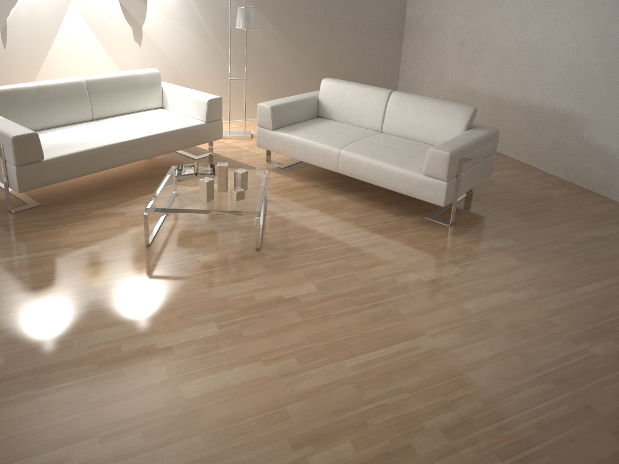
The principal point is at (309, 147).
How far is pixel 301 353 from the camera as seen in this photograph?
241cm

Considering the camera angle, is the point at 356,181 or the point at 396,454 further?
the point at 356,181

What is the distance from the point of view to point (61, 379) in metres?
2.19

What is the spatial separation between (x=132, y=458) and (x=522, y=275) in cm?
232

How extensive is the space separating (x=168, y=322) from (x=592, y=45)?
3920mm

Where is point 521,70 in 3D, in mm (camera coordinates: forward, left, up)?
(5062, -2032, 736)

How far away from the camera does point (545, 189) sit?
4498 millimetres

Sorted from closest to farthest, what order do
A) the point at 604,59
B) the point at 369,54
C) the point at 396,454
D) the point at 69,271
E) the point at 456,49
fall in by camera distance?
the point at 396,454 < the point at 69,271 < the point at 604,59 < the point at 456,49 < the point at 369,54

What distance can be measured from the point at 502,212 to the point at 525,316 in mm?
1325

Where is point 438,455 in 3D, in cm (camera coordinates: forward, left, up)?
(193, -47, -112)

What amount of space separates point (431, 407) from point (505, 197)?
2493 millimetres

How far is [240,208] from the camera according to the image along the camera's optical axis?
325 centimetres

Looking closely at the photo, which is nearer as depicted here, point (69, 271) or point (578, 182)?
point (69, 271)

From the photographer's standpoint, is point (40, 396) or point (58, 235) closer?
point (40, 396)

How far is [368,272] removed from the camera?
122 inches

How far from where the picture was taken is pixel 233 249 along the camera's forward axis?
10.7ft

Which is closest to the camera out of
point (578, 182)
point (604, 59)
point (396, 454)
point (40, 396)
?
point (396, 454)

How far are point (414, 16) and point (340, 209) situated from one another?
11.3ft

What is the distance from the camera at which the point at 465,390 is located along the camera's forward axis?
7.36 feet

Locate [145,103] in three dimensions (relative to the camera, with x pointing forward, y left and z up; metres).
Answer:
(4.75, 1.47, 0.39)

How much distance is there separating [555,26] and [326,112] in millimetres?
2166

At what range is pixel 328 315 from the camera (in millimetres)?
2688

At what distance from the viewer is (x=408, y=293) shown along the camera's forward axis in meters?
2.90
